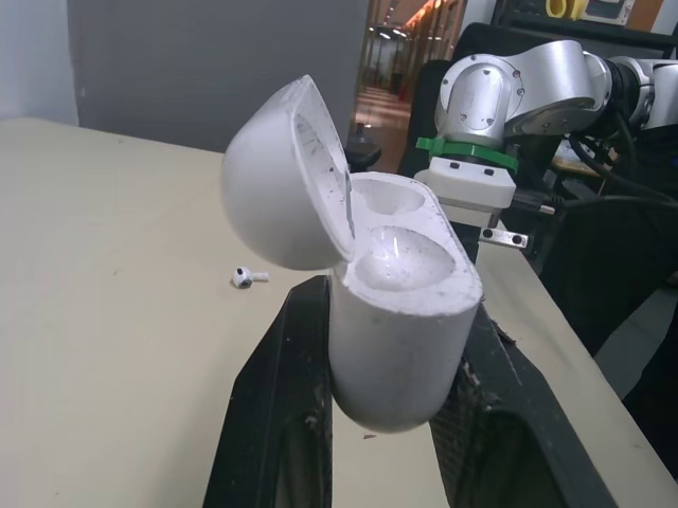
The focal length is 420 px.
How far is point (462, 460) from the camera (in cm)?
6.4
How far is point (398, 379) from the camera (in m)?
0.06
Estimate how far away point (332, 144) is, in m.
0.08
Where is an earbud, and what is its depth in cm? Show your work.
Pixel: (244, 277)
Edge pixels: (232, 277), (268, 277)
Span in the image = 268 - 232 = 36 px
True span ≈ 2.8 cm
Distance = focal length × true span / span in the image = 420 × 2.8 / 36 = 32.7 cm
